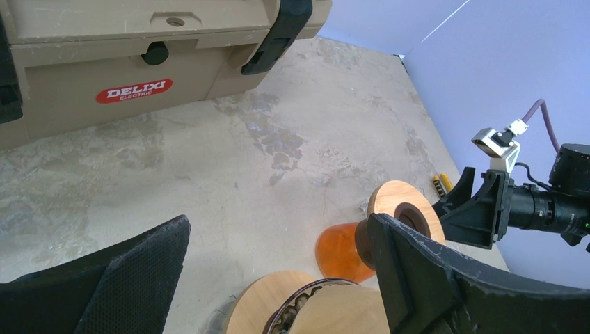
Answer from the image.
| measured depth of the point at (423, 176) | 0.68 metres |
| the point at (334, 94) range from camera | 0.62 metres |
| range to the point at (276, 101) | 0.52 metres |
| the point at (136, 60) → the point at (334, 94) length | 0.43 metres |
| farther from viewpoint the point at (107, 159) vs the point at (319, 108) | the point at (319, 108) |
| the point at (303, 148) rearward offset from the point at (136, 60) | 0.24 metres |
